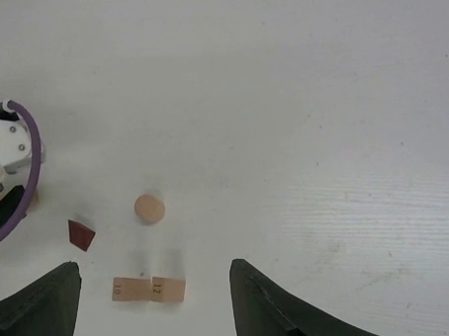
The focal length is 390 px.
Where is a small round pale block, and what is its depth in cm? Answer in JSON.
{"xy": [148, 209], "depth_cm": 45.9}
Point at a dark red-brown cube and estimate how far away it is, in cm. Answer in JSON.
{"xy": [82, 235], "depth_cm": 49.3}
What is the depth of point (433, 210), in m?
0.393
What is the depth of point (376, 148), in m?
0.420
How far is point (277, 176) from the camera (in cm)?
44.8
